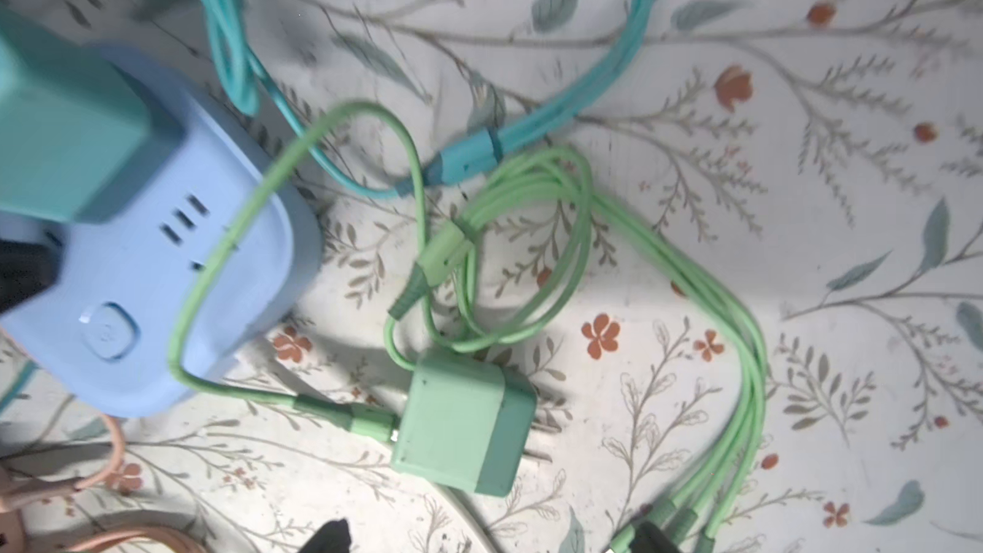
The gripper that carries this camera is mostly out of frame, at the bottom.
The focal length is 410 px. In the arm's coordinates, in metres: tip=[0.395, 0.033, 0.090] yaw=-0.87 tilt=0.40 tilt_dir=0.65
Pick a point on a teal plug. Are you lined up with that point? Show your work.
Teal plug: at (470, 411)
Spot straight below the gripper: (485, 448)
Error right in the picture: about -0.006 m
Error up in the picture: about 0.013 m
Picture right, in the arm's axes = (cos(yaw), sin(yaw)) = (cos(-0.87), sin(-0.87)) = (0.645, -0.764)
Picture up, in the arm's axes = (-sin(yaw), cos(yaw)) = (0.764, 0.645)
Move = error right * picture right + error up * picture up = -0.006 * (0.645, -0.764) + 0.013 * (0.764, 0.645) = (0.006, 0.013) m
Target = tip + move = (0.395, 0.033) + (0.006, 0.013) = (0.401, 0.046) m
Length of the move = sqrt(0.006^2 + 0.013^2) = 0.014 m
Lined up (within 0.02 m)? 0.014 < 0.02, so yes
